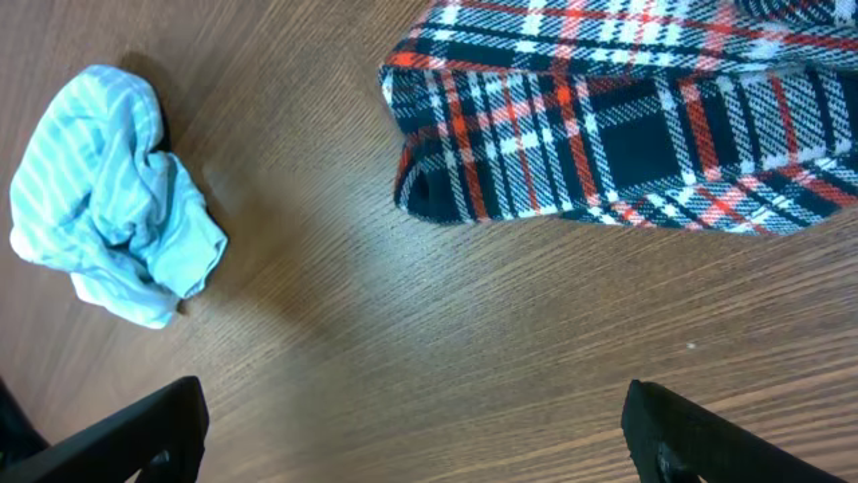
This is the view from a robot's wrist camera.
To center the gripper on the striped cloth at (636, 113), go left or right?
Right
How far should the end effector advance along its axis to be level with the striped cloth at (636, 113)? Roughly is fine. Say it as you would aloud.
Sixty-nine millimetres
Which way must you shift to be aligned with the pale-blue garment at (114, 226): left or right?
Left
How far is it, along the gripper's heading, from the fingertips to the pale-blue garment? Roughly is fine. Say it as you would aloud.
One hundred eighty-one millimetres
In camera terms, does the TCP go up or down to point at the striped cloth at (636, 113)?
Up
